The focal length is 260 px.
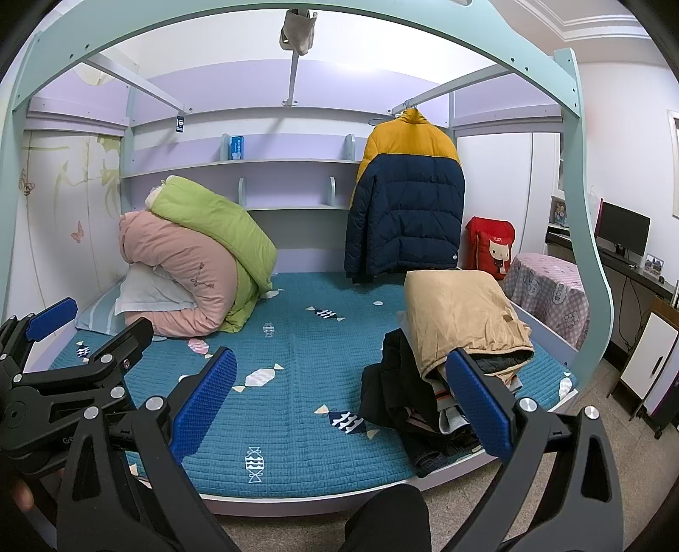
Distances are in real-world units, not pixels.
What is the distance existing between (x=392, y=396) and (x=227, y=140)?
1.237m

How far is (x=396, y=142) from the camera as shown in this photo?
3.275ft

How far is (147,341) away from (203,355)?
0.733m

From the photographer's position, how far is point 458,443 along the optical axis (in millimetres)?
426

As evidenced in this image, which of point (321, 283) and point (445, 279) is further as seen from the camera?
point (321, 283)

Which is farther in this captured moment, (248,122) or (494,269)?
(494,269)

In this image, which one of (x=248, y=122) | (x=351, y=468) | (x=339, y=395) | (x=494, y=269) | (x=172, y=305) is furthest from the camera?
(x=494, y=269)

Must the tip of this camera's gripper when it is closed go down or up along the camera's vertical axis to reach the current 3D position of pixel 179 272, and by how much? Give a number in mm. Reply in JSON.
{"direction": "up", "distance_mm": 51}

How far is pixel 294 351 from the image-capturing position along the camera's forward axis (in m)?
0.815

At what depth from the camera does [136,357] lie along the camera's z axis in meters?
0.103

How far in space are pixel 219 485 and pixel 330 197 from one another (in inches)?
46.82

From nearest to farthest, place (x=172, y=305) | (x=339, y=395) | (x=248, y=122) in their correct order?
1. (x=339, y=395)
2. (x=172, y=305)
3. (x=248, y=122)

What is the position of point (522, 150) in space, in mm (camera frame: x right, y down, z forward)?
(1396, -964, 1461)

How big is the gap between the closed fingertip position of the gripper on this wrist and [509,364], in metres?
0.394

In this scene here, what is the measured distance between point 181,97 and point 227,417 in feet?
4.682

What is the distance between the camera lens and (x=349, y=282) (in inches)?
53.24

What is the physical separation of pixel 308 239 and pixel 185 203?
0.704 meters

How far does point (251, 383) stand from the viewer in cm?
66.4

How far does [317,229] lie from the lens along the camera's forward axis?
4.555 ft

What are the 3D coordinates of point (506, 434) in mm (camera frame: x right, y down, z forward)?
(56, 53, 62)

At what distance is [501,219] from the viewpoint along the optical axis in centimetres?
163.2

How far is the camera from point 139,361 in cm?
64.3

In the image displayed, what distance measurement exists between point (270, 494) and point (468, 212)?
1769mm

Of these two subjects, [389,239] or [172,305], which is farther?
[389,239]

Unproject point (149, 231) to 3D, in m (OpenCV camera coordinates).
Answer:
(-0.665, -0.160, 0.728)

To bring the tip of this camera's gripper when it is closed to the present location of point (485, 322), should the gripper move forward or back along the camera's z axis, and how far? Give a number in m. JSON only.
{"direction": "forward", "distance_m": 0.286}

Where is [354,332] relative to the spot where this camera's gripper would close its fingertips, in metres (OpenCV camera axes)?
(0.055, 0.165, 0.807)
